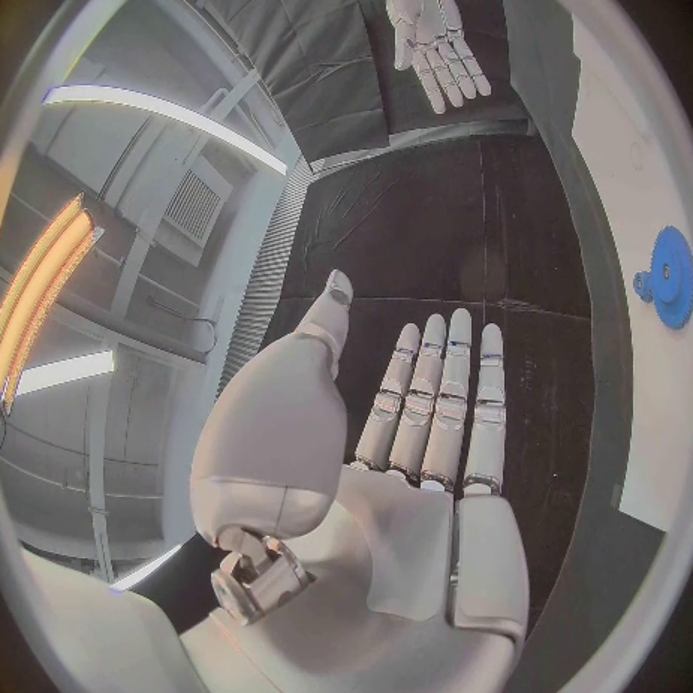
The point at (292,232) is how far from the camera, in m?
About 1.267 metres.

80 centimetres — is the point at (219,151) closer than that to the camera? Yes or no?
no

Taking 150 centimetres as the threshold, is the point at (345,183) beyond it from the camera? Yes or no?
no

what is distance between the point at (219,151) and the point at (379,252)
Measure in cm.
The distance is about 217.3 centimetres.

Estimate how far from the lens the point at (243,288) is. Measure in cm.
Estimated at 138.1 centimetres.

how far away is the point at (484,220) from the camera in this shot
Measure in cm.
62.6 centimetres, roughly.

